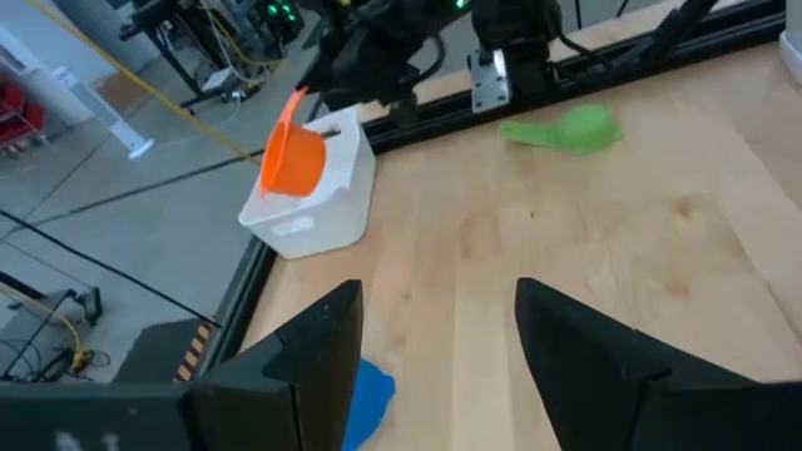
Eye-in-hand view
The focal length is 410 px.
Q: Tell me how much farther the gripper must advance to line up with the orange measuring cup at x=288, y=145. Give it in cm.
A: The orange measuring cup at x=288, y=145: 33.3 centimeters.
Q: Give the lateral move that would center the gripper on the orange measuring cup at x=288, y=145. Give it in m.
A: 0.133 meters to the left, more or less.
